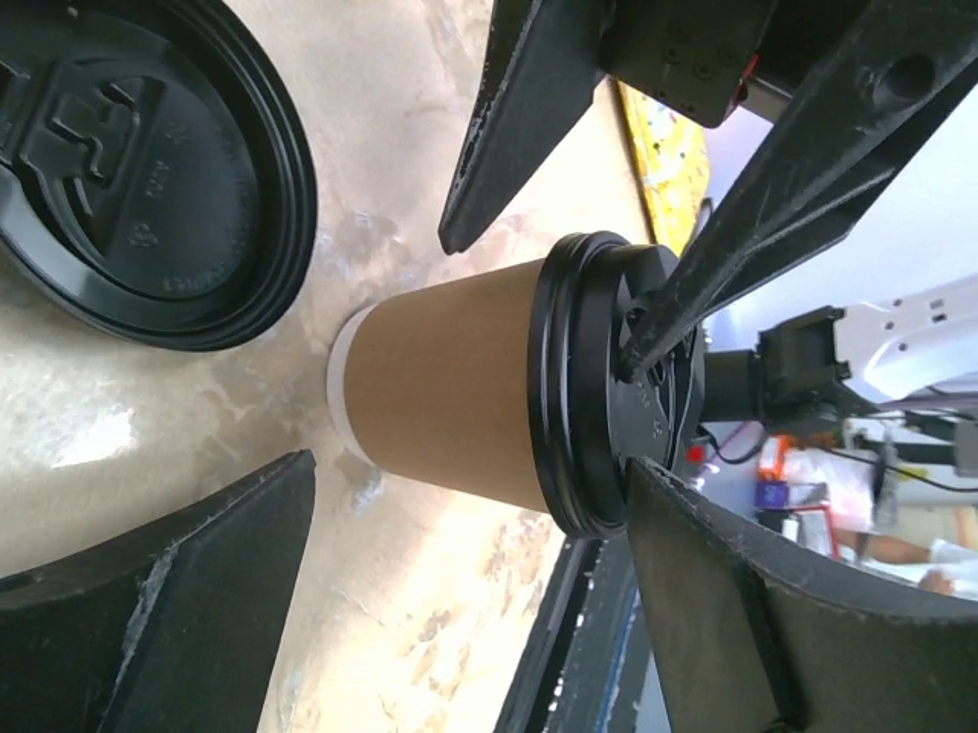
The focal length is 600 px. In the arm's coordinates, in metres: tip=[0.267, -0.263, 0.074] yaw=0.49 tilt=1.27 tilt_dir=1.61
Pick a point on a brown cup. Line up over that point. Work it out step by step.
Brown cup: at (425, 382)
Going straight down, the gripper lands at: (465, 469)
Error right in the picture ≈ 0.002 m
Error up in the picture ≈ 0.024 m
Picture right, in the arm's axes = (cos(yaw), sin(yaw)) = (cos(0.49), sin(0.49)) = (0.882, 0.471)
Picture up, in the arm's axes = (-sin(yaw), cos(yaw)) = (-0.471, 0.882)
Move = error right × picture right + error up × picture up = 0.002 × (0.882, 0.471) + 0.024 × (-0.471, 0.882) = (-0.010, 0.022) m
New position = tip + move = (0.267, -0.263) + (-0.010, 0.022) = (0.257, -0.241) m
Distance to move = √((-0.010)² + 0.022²) = 0.024 m
Already lined up (within 0.02 m)? 0.024 ≥ 0.02, so no
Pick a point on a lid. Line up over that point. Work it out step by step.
Lid: at (158, 179)
Going straight down, the gripper lands at: (465, 469)
Error right in the picture ≈ -0.056 m
Error up in the picture ≈ 0.072 m
Picture right, in the arm's axes = (cos(yaw), sin(yaw)) = (cos(0.49), sin(0.49)) = (0.882, 0.471)
Picture up, in the arm's axes = (-sin(yaw), cos(yaw)) = (-0.471, 0.882)
Move = error right × picture right + error up × picture up = -0.056 × (0.882, 0.471) + 0.072 × (-0.471, 0.882) = (-0.083, 0.037) m
New position = tip + move = (0.267, -0.263) + (-0.083, 0.037) = (0.184, -0.226) m
Distance to move = √((-0.083)² + 0.037²) = 0.091 m
Already lined up (within 0.02 m)? 0.091 ≥ 0.02, so no
